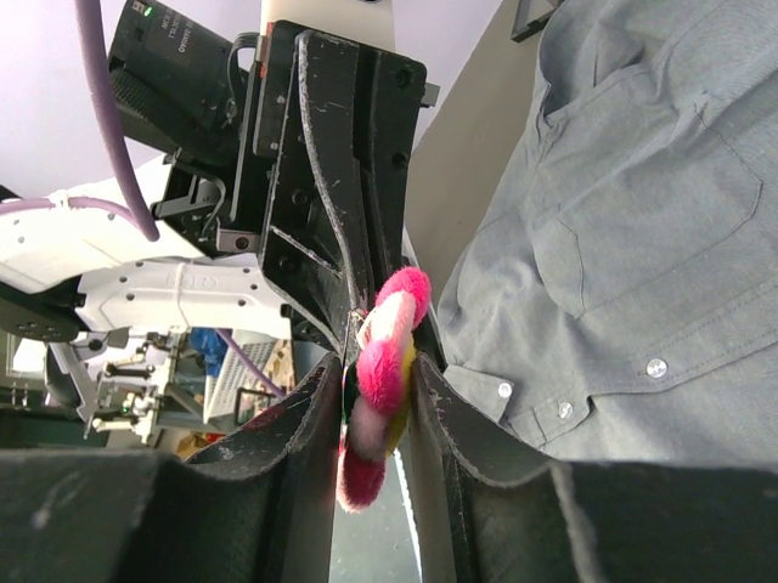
Question: Report the distance the garment @ (x=609, y=309) lies ahead of the fingertips along the gripper's heading. Use m. Number only.
Answer: 0.115

Question: Which direction and how far sideways to align the fingertips with the garment @ (x=609, y=309) (m)?
Answer: right: 0.151

Question: Give me the side offset to the pale button @ (x=658, y=367), measured from the fingertips. Use m.
Answer: right: 0.167

Question: Estimate how much forward motion is left before the fingertips draw even with the pale button @ (x=658, y=367). Use m. Number only.
Answer: 0.070

